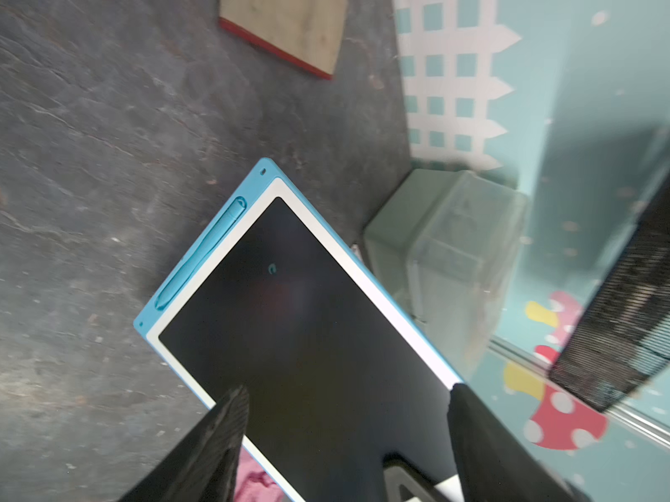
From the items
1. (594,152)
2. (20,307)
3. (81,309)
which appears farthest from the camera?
(594,152)

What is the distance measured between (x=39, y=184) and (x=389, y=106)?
0.413m

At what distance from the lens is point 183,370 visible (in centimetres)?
23.7

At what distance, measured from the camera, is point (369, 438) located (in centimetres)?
23.5

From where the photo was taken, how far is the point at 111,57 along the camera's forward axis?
0.660 feet

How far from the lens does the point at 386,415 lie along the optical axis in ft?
0.747

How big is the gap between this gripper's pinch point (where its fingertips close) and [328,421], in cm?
16.3

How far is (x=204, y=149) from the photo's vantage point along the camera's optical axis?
26.4cm

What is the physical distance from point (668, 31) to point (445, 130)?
0.882ft

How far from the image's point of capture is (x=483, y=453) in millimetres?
71

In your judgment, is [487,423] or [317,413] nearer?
[487,423]

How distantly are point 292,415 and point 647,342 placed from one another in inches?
16.34

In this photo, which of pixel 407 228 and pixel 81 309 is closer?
pixel 81 309

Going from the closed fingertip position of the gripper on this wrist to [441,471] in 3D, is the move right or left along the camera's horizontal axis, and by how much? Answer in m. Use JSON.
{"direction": "right", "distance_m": 0.084}

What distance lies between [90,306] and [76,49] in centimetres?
17.7

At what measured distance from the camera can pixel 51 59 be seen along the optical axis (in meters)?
0.183

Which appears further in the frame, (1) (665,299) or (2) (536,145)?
(2) (536,145)

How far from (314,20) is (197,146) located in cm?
17.3

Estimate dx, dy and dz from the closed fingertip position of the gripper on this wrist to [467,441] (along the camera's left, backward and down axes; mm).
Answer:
(-34, 16, 2)

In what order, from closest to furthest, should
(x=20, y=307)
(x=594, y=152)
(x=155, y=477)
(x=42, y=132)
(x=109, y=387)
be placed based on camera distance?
(x=155, y=477) < (x=42, y=132) < (x=20, y=307) < (x=109, y=387) < (x=594, y=152)

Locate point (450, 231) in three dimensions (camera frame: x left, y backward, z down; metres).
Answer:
(-0.180, -0.430, -0.028)

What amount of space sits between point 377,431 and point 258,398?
0.100 meters

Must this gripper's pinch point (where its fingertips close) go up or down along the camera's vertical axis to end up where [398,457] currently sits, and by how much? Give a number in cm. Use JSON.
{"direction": "down", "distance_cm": 11.1}

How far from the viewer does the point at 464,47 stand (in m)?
0.392

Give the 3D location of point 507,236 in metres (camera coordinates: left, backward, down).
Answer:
(-0.255, -0.406, -0.021)

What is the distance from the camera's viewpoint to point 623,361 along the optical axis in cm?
35.9

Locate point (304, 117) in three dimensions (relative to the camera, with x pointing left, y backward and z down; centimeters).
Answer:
(3.6, -33.1, -14.8)
